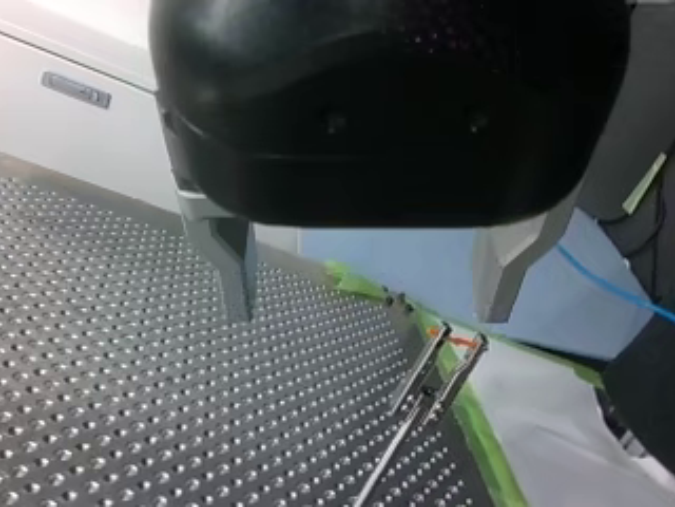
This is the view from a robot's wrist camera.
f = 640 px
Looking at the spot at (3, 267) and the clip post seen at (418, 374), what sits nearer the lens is the clip post seen at (418, 374).
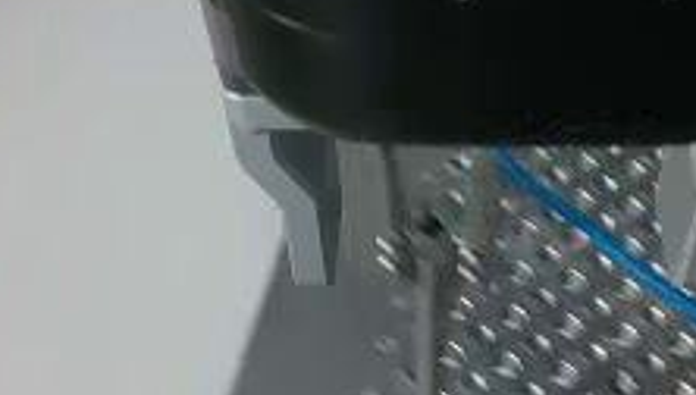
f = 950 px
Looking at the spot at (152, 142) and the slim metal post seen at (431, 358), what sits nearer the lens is the slim metal post seen at (431, 358).
